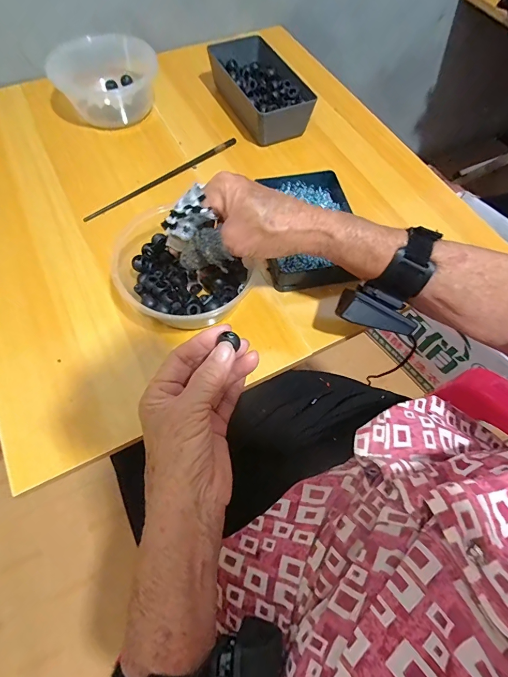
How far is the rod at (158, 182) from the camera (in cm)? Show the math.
Opposite edges: (83, 222), (235, 140)
Actual size ≈ 22.8 cm
Apparent size = √((235 - 83)² + (222 - 140)²) = 173 px
Focal length ≈ 360 px
Distance from the camera = focal length · actual size / apparent size = 360 · 22.8 / 173 = 47.4 cm
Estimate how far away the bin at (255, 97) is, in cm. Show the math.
Opposite edges: (228, 40), (298, 137)
Actual size ≈ 17.6 cm
Apparent size = √((298 - 228)² + (137 - 40)²) = 120 px
Distance from the camera = focal length · actual size / apparent size = 360 · 17.6 / 120 = 52.8 cm
